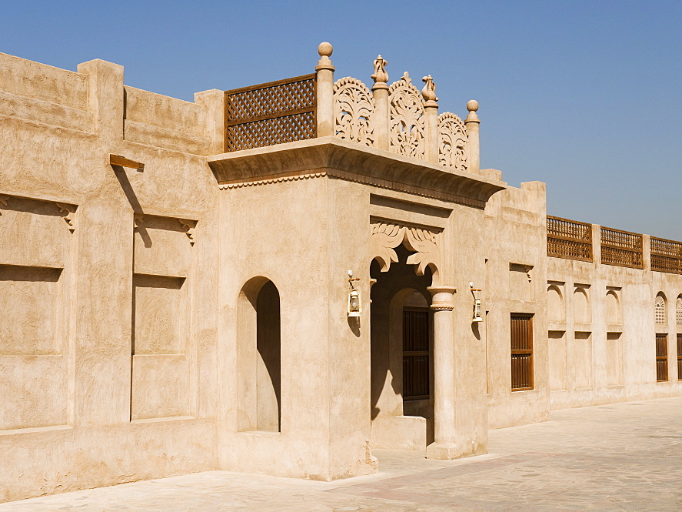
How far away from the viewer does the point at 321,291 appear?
11694mm

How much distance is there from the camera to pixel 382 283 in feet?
52.8

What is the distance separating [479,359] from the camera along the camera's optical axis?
14193 millimetres

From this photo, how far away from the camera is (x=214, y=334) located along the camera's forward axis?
12.7 meters

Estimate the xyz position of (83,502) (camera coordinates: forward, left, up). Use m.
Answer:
(9.98, 2.95, -2.82)

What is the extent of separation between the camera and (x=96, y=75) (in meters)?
11.4

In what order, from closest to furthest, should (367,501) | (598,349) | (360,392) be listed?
(367,501) < (360,392) < (598,349)

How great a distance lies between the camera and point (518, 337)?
19867 millimetres

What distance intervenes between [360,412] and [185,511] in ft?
10.6

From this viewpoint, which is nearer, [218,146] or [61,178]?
[61,178]

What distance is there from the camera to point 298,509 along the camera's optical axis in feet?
31.3

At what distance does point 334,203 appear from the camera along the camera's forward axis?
11797mm

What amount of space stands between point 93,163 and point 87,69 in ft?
4.27

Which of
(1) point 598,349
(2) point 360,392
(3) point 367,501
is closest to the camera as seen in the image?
(3) point 367,501

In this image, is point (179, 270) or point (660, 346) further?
point (660, 346)

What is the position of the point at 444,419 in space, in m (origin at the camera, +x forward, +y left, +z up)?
(13.56, -1.60, -2.53)

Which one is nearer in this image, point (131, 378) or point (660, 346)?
point (131, 378)

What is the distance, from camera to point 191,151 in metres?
12.7

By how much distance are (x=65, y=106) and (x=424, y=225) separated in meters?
5.59

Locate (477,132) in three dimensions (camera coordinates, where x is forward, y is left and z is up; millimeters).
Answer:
(14662, -2299, 2066)

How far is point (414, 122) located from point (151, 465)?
6.33 meters

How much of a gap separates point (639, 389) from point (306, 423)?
59.4ft

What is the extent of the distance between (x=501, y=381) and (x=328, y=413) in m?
8.33
